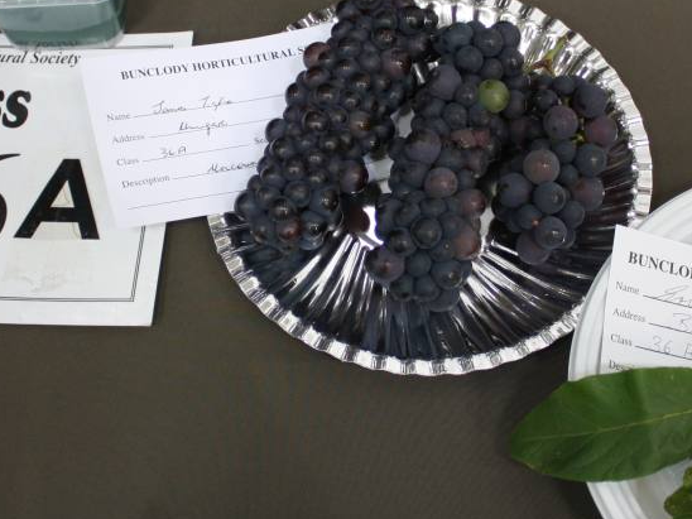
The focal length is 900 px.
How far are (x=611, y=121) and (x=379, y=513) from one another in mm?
284

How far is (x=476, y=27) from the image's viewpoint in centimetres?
56

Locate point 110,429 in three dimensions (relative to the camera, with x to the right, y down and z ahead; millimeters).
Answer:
(-156, 112, 605)

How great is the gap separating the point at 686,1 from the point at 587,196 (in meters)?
0.27

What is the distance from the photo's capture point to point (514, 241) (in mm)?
597

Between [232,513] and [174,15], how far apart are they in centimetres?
39

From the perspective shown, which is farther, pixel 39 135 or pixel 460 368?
pixel 39 135

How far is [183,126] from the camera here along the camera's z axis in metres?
0.64

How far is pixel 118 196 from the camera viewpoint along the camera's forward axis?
2.08ft

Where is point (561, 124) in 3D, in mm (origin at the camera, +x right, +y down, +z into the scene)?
(128, -81, 533)

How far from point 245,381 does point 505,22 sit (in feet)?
0.96

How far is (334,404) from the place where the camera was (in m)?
0.60

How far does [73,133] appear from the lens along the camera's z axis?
2.23 feet

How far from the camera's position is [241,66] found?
659 mm

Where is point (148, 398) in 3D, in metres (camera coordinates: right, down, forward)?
(-0.13, 0.09, 0.61)

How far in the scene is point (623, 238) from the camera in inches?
21.8

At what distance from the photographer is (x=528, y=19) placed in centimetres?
67

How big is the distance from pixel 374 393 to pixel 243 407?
88 mm

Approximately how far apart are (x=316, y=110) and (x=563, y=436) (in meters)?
0.24
